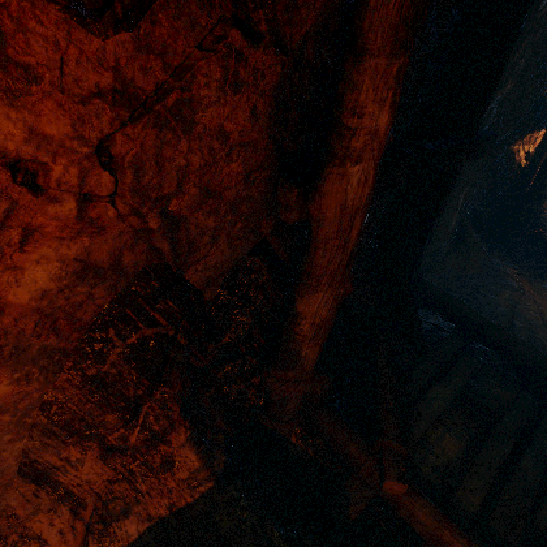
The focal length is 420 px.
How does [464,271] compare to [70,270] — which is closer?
[70,270]

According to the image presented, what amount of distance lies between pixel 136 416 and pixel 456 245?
5841 mm

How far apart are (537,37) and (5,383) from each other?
6665 millimetres

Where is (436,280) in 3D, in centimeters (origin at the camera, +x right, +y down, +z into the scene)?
(275, 10, 676)

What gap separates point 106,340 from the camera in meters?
2.84

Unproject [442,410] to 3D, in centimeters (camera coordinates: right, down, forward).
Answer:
(177, 141, 431)

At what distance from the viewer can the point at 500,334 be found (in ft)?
16.2

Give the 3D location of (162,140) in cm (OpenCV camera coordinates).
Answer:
(-61, -75, 232)

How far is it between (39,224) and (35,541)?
2256mm

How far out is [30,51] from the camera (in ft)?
5.58

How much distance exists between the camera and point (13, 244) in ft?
7.14

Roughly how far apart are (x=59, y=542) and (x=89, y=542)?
19 centimetres

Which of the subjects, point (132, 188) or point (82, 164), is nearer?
point (82, 164)

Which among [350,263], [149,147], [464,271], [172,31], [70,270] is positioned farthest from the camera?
[464,271]

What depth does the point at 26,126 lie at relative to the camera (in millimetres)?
1861

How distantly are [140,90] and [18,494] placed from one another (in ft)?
9.11

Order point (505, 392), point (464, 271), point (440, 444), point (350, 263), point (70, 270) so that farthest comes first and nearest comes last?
1. point (464, 271)
2. point (505, 392)
3. point (440, 444)
4. point (350, 263)
5. point (70, 270)

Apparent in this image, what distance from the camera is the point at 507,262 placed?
292 inches

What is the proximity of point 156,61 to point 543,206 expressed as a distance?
26.9ft

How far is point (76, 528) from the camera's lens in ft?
10.5

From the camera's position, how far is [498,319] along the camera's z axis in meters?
6.13

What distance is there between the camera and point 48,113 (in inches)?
74.5

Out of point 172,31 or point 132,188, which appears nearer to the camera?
point 172,31
